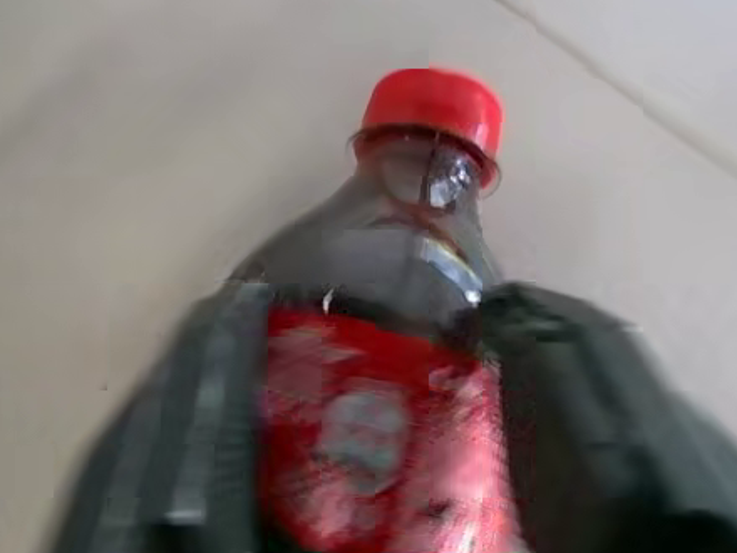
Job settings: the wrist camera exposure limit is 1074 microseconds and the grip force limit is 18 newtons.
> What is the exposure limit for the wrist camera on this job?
1074 microseconds
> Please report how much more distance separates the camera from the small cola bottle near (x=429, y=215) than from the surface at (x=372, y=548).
1.0 inches
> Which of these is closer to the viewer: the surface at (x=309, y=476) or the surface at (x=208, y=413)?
the surface at (x=208, y=413)
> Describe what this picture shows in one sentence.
A bottle of dark drink with a red cap and red label sits between two dark gripper fingers, above a pale tiled surface.
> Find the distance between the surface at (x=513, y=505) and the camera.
3.4 inches
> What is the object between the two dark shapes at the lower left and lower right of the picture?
A bottle of dark liquid
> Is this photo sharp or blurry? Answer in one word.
Blurry
